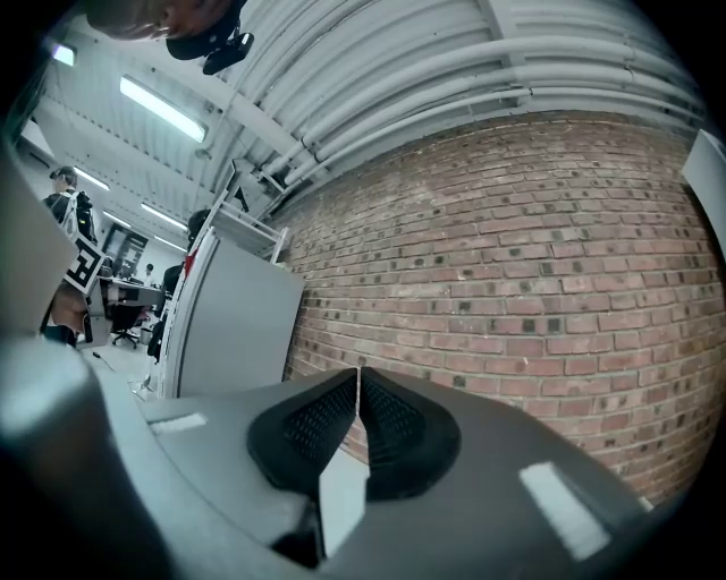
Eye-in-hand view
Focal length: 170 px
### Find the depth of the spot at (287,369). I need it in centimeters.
89.1 cm

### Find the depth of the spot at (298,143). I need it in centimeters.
106.2 cm

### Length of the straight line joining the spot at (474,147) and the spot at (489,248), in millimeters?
619 mm

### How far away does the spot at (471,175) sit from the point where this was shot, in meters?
0.624 m

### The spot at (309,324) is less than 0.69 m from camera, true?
No

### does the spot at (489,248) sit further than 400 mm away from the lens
Yes

